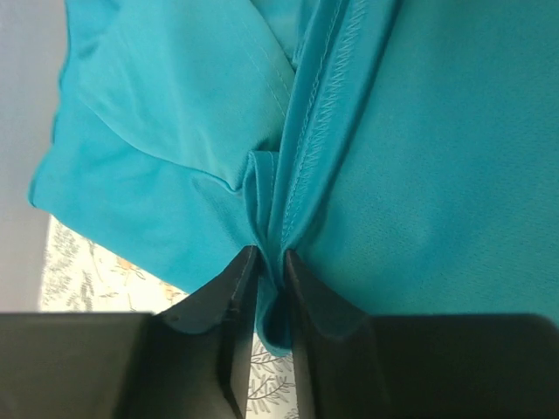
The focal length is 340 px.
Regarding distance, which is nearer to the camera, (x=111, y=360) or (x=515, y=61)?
(x=111, y=360)

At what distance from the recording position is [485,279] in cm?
11.5

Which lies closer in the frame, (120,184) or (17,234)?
(120,184)

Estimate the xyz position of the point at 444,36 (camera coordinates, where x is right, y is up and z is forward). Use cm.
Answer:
(6.2, 6.4, 12.2)

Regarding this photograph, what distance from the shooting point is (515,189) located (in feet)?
0.364

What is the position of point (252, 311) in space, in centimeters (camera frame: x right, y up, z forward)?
(-0.7, -3.6, 12.6)

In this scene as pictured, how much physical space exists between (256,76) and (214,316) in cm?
12.0

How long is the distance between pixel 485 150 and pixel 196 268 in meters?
0.144

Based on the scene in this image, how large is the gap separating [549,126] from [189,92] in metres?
0.148

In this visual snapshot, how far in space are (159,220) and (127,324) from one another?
0.177 metres

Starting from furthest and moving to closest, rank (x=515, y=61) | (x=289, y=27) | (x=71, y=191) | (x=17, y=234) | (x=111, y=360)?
(x=17, y=234)
(x=71, y=191)
(x=289, y=27)
(x=515, y=61)
(x=111, y=360)

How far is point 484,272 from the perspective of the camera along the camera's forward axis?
11.5 centimetres

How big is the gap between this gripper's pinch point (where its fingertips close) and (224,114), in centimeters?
6.9

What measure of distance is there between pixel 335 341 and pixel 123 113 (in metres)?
0.219

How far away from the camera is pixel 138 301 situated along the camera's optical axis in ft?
0.741

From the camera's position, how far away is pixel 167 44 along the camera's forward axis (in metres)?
0.186

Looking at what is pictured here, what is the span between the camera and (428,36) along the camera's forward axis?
0.125 m

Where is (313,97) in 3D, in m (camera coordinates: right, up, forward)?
(0.017, 0.048, 0.143)

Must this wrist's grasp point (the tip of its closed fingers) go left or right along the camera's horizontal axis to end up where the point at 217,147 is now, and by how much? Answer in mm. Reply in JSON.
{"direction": "left", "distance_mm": 25}

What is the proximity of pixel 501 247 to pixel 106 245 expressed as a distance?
0.221 metres

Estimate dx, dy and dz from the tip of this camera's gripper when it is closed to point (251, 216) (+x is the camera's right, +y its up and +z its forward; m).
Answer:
(-0.008, 0.016, 0.004)

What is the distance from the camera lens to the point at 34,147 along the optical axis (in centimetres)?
29.0

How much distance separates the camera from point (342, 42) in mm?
136

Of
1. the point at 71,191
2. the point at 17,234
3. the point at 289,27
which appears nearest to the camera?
the point at 289,27

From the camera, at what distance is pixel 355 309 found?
0.081 metres

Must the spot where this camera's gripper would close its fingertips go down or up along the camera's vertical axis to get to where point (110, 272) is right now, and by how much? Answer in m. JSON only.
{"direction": "down", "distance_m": 0.025}

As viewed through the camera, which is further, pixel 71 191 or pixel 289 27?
pixel 71 191
